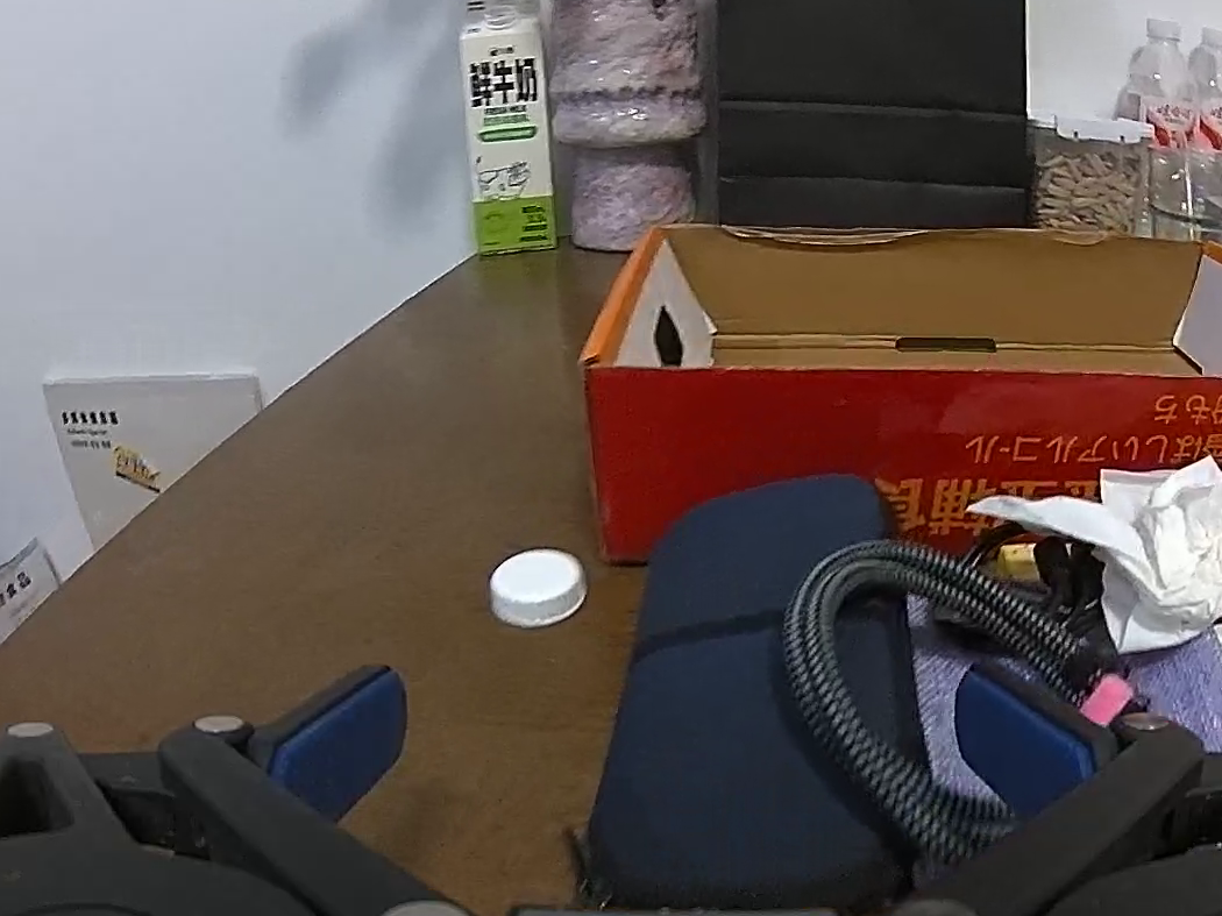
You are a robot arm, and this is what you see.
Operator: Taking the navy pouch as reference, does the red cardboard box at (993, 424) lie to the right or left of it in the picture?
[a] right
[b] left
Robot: [a] right
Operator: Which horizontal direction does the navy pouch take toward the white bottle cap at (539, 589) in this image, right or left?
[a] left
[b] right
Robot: [a] left
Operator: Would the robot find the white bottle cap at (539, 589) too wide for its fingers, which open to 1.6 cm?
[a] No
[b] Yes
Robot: [b] Yes
